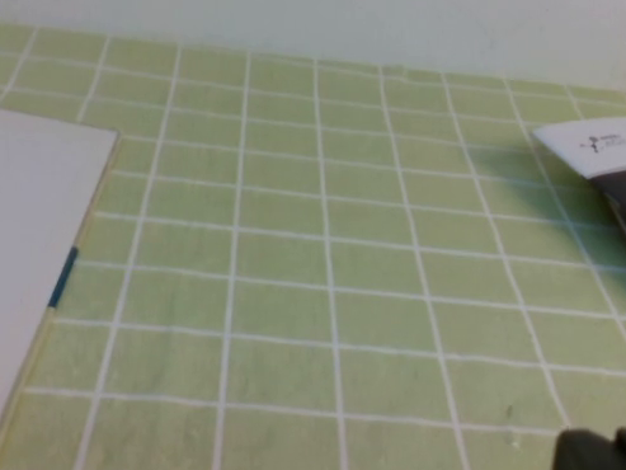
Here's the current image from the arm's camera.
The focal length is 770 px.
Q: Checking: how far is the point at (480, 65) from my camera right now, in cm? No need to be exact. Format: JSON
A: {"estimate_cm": 59}
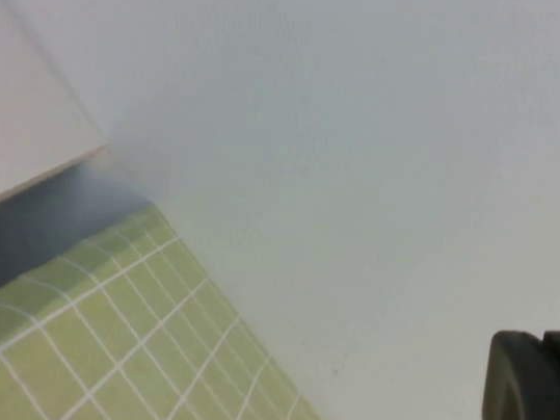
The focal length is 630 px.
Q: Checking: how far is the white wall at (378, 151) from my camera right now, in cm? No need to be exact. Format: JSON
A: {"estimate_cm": 56}
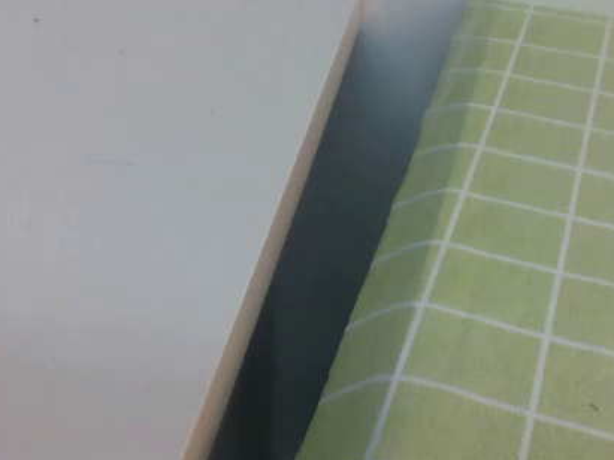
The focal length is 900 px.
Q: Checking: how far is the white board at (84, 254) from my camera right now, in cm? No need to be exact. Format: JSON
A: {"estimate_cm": 39}
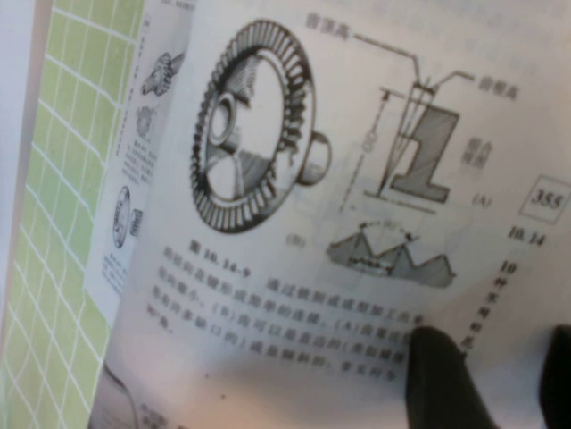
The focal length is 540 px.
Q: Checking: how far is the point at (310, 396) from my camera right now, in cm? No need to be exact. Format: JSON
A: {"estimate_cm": 12}
